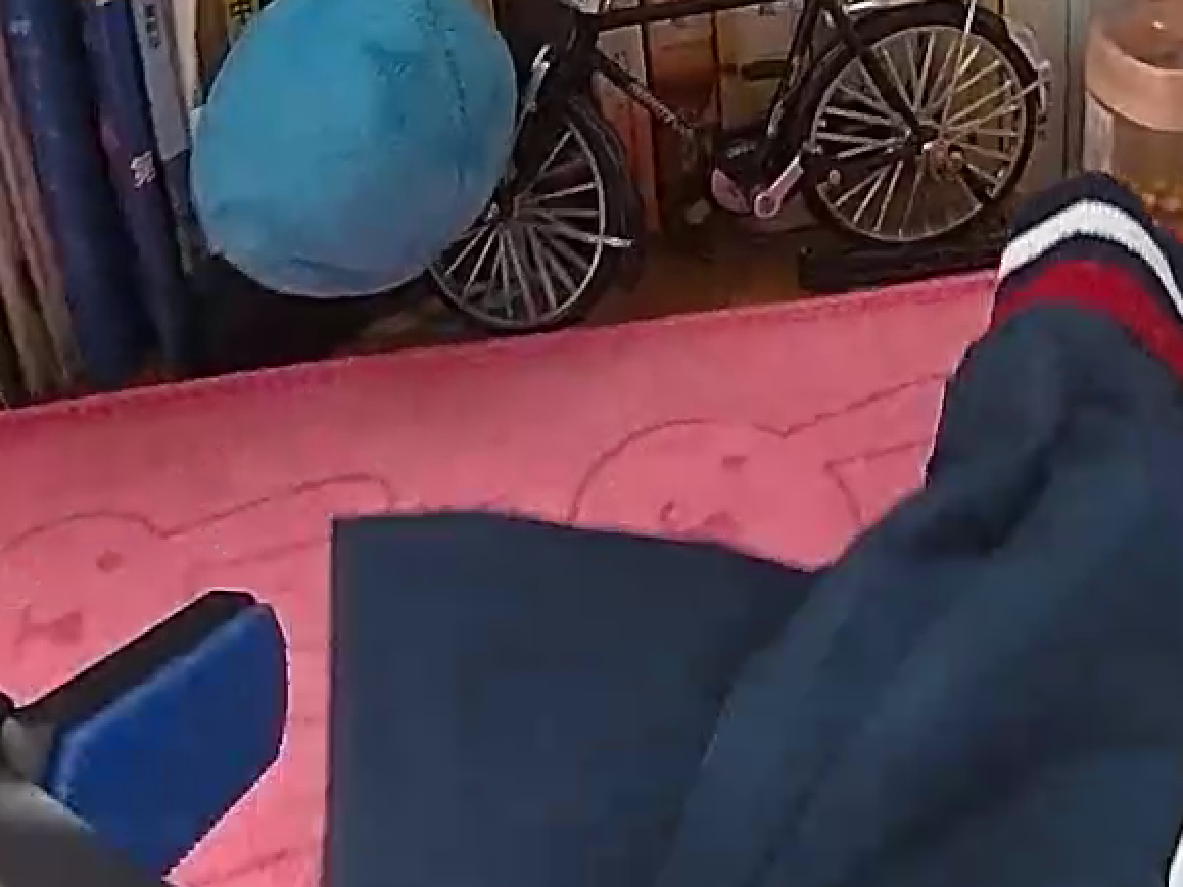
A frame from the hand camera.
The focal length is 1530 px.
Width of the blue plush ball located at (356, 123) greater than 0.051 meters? Yes.
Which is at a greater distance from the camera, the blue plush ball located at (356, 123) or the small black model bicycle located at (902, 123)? The small black model bicycle.
